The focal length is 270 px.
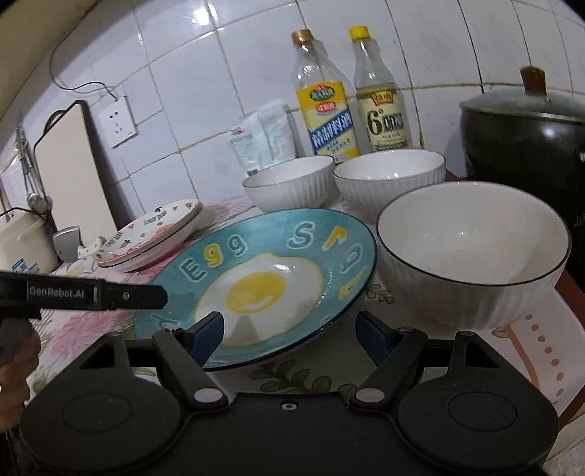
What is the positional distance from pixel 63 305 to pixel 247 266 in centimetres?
17.1

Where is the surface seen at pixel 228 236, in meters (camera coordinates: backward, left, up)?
(-0.290, 0.068, 0.002)

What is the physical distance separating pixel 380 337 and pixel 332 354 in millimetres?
59

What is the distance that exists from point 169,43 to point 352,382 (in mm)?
589

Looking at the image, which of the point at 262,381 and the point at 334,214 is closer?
the point at 262,381

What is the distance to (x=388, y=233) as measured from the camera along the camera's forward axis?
6.29 inches

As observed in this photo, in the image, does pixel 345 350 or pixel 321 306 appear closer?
pixel 345 350

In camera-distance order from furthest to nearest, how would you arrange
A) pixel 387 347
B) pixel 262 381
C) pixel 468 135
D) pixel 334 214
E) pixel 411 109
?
1. pixel 411 109
2. pixel 468 135
3. pixel 334 214
4. pixel 262 381
5. pixel 387 347

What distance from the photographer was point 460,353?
6.9 centimetres

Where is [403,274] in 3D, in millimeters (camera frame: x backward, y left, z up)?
(-120, -52, -17)

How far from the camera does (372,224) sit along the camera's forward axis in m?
0.279

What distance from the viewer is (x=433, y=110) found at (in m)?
0.411

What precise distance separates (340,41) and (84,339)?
0.572 meters

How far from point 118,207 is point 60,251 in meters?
0.264

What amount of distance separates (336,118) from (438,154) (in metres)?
0.191

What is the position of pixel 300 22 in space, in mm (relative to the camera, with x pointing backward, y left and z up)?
(-364, -15, 372)

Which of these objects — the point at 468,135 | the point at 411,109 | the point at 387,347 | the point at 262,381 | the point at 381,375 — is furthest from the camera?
the point at 411,109

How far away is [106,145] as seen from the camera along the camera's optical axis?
49.8 cm

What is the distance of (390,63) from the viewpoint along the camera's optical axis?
0.382 meters

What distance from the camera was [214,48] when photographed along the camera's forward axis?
39.7 centimetres

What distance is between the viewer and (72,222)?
0.548 m

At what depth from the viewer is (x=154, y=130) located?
0.481 meters

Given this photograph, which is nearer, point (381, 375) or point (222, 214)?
point (381, 375)
